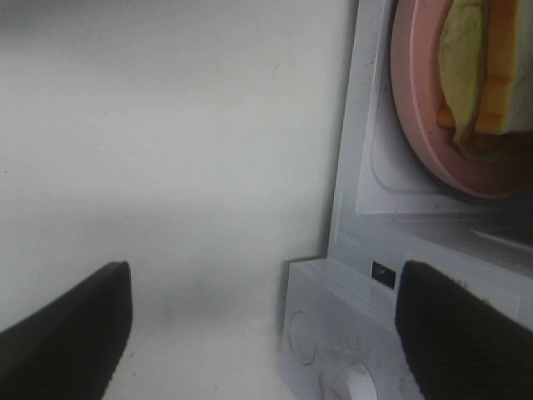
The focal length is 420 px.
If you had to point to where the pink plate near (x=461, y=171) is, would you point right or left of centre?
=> Right.
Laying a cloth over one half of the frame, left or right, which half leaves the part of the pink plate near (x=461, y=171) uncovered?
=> Left.
